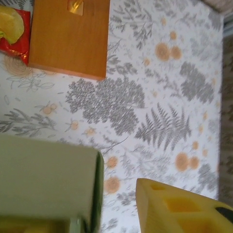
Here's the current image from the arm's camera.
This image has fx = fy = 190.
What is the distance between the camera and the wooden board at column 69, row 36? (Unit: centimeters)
28.0 centimetres, roughly.
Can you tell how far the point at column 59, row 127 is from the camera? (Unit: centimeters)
Estimated at 28.3 centimetres.
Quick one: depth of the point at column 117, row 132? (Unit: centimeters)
Estimated at 33.7 centimetres.
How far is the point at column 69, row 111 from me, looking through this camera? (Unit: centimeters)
The depth is 29.2 centimetres.
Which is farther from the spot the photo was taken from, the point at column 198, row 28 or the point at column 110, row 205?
It would be the point at column 198, row 28.
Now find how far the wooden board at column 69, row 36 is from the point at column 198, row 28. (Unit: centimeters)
That's roughly 35.3 centimetres.
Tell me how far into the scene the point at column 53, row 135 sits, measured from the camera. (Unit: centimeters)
Roughly 27.7 centimetres.
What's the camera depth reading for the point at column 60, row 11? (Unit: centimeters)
27.5 centimetres, roughly.
